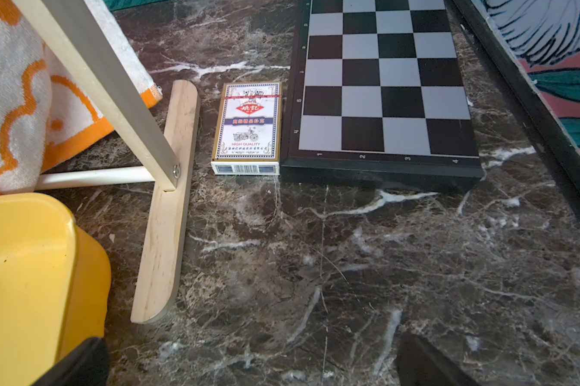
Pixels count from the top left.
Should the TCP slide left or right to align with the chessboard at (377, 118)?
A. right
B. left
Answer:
A
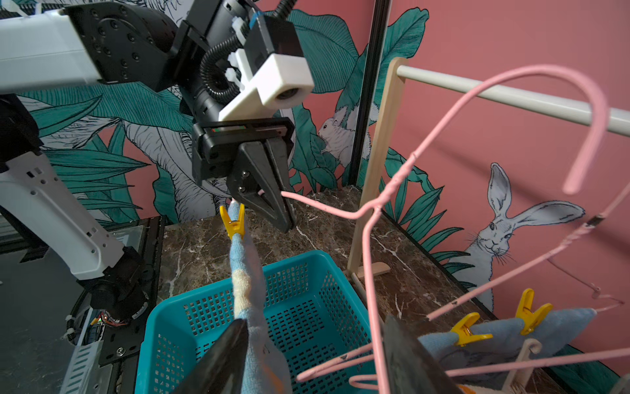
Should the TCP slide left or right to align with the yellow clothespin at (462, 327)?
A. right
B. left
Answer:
A
